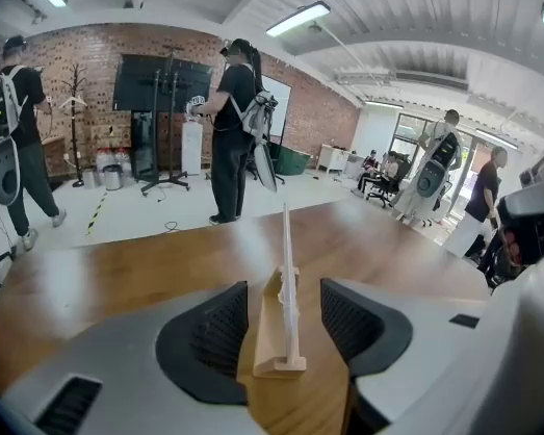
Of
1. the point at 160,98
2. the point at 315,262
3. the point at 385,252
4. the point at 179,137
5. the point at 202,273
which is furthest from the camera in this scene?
the point at 179,137

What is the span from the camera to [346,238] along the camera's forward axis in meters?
0.353

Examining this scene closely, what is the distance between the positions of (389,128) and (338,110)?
6.731ft

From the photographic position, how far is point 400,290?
0.753 ft

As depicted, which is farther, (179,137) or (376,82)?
(376,82)

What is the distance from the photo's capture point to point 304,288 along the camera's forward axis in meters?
0.226

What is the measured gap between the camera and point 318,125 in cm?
397.9

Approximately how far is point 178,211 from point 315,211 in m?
1.558

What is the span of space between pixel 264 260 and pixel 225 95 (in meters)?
1.122

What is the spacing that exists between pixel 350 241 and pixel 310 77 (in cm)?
453.8

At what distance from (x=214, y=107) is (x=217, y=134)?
0.198 meters

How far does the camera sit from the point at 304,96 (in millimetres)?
3212

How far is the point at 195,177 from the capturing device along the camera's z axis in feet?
7.755

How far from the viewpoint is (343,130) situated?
15.596ft

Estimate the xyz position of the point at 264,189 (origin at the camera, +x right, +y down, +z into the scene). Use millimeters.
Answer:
(-119, -437, 2462)

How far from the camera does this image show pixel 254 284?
0.721ft

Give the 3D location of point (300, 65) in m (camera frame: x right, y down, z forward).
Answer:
(0.604, -3.583, 2.682)

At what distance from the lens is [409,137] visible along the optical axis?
156.68 inches

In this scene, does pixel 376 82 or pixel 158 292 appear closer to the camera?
pixel 158 292

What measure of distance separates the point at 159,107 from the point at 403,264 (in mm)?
2434

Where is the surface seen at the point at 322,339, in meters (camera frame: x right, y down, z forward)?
(0.059, 0.151, 0.162)

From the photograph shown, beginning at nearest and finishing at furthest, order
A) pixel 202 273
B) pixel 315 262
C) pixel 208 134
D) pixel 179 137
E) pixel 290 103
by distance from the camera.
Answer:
pixel 202 273 → pixel 315 262 → pixel 179 137 → pixel 208 134 → pixel 290 103
